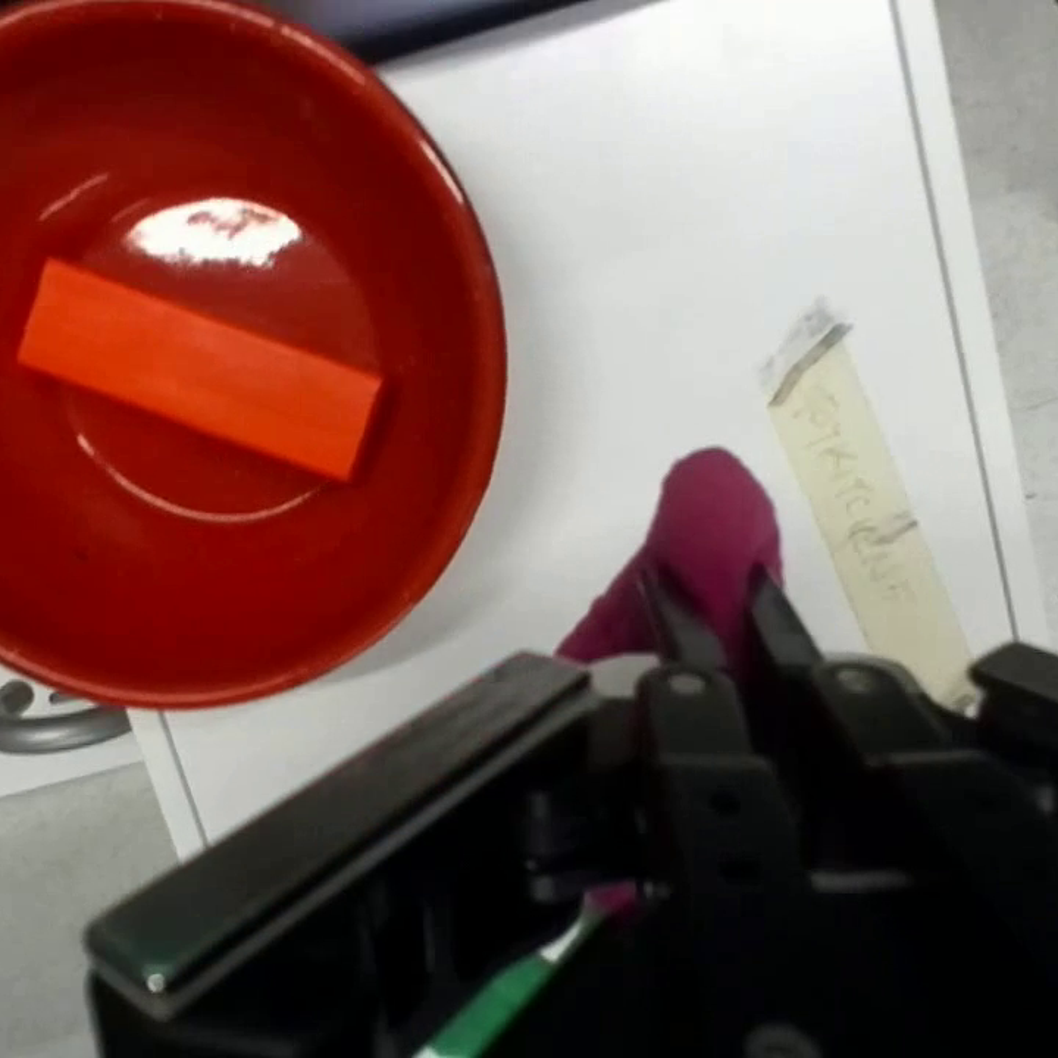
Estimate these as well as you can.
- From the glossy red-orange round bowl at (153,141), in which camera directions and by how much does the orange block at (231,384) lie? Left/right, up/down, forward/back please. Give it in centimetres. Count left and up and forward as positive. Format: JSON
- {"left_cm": -1.6, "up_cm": -5.7, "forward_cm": 1.1}
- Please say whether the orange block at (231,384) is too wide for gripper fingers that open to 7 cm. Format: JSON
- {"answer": false}
